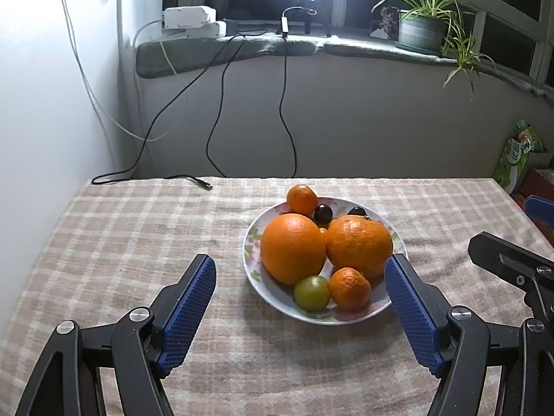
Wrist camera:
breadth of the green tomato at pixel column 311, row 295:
0.031 m.
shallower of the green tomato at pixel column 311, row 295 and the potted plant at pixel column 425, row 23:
The green tomato.
